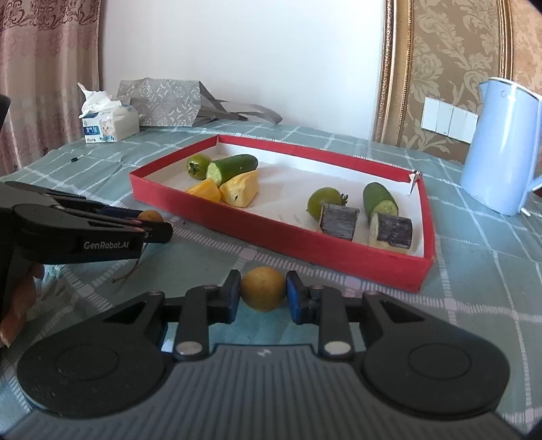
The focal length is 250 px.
Q1. Please tell me the depth of point (64,284) as seen from the camera. A rough figure will do.
A1. About 15 centimetres.

Q2. Tell me if point (192,276) is beyond 10 centimetres from the camera. Reply YES or NO.
A2. YES.

Q3. Not the pixel distance, the real one: how far is point (327,274) from point (192,276)? A rough figure will do.
A3. About 10 centimetres.

Q4. Determine whether point (280,22) is positioned at a distance of less than 30 centimetres from the camera. Reply YES or NO.
A4. NO.

Q5. point (327,274) or point (59,168) nearer to camera
A5. Point (327,274).

